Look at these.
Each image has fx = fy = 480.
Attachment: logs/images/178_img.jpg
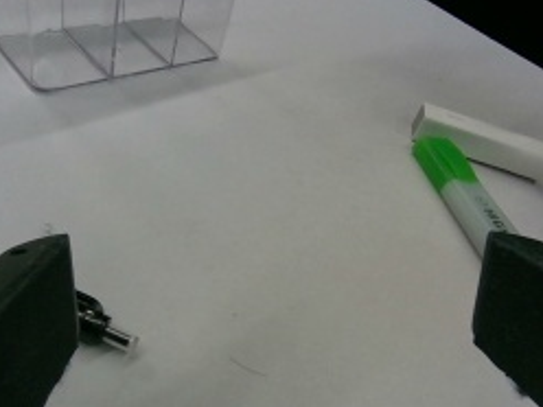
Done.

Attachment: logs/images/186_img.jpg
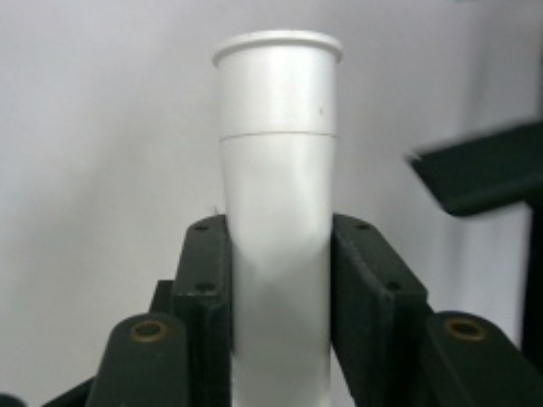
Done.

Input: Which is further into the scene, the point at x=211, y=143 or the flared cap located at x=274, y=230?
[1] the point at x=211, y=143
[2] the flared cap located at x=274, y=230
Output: 1
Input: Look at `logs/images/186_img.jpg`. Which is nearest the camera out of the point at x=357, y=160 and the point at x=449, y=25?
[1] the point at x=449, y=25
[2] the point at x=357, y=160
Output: 2
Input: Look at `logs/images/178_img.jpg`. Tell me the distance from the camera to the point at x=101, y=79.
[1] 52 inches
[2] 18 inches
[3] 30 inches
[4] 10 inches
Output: 4
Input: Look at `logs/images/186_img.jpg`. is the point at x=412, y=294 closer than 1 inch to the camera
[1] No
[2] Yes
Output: 1
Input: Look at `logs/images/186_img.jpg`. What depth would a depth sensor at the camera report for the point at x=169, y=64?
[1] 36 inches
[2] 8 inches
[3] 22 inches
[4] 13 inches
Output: 2
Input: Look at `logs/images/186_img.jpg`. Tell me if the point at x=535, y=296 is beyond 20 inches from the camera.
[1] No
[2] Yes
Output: 1
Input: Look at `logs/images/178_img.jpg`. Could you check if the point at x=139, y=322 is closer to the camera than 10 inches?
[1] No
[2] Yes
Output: 2
